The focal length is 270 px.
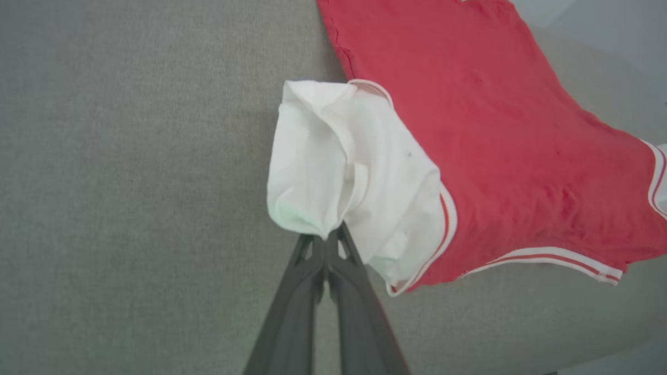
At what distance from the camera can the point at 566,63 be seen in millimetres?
373

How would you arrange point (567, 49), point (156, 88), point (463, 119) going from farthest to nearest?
point (567, 49), point (463, 119), point (156, 88)

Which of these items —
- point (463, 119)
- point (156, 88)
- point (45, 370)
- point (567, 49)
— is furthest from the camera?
point (567, 49)

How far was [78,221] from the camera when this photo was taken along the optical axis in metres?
0.177

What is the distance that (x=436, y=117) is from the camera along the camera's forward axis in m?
0.253

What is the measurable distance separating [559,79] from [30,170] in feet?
1.862

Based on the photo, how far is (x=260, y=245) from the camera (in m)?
0.199

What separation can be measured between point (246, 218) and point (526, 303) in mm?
271

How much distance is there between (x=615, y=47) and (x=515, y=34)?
1.030 ft

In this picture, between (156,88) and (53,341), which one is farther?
(156,88)

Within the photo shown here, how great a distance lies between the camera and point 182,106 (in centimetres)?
21.4

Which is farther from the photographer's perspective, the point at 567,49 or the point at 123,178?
the point at 567,49

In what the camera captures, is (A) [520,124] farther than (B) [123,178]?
Yes

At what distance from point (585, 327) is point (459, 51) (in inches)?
12.89

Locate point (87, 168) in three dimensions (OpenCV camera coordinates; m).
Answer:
(-0.180, -0.014, 0.187)

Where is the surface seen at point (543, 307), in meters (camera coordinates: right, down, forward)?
(0.207, 0.118, 0.262)

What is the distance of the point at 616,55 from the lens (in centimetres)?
44.7

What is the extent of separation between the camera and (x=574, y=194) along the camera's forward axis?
260mm

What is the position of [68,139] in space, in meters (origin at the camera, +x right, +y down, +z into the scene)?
(-0.201, -0.036, 0.191)

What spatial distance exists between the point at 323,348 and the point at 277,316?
163mm

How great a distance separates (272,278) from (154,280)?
7.8 centimetres

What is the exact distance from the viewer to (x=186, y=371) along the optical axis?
0.563 ft

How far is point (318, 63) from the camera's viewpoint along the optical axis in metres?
0.257
